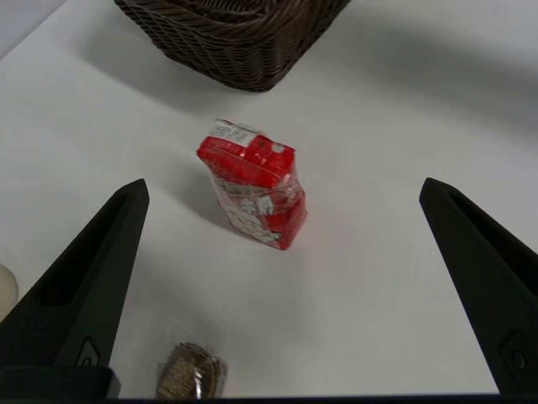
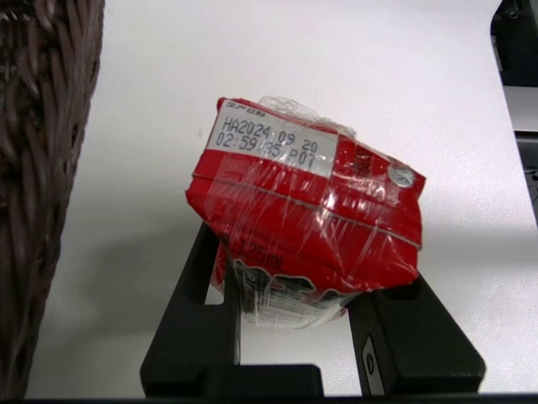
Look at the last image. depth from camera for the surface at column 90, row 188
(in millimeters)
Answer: About 196 mm from the camera.
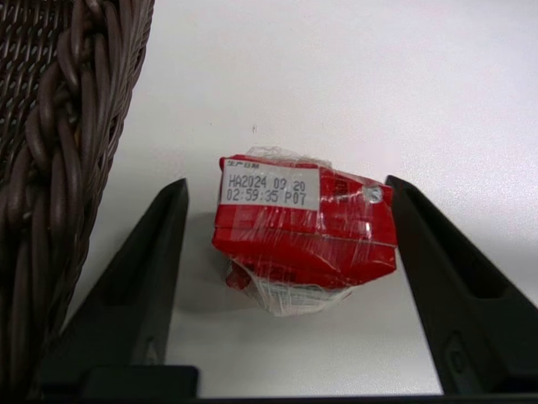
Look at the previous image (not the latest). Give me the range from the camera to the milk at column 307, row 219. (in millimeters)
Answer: Depth: 69 mm.
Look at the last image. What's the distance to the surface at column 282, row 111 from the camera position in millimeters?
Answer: Depth: 201 mm.
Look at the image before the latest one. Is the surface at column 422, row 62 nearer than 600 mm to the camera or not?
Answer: Yes
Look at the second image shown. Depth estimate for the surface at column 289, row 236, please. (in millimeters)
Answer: 69 mm or so.
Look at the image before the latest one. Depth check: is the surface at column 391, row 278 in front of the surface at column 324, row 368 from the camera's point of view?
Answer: Yes
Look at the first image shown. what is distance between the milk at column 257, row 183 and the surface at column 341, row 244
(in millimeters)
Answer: About 92 mm, straight-line.
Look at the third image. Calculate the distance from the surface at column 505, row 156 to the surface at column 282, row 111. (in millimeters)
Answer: That's roughly 123 mm.
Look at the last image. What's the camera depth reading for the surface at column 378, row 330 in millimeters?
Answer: I'd say 167 mm.
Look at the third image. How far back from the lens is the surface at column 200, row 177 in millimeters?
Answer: I'd estimate 188 mm.
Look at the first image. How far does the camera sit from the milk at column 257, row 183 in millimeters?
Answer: Looks like 182 mm.
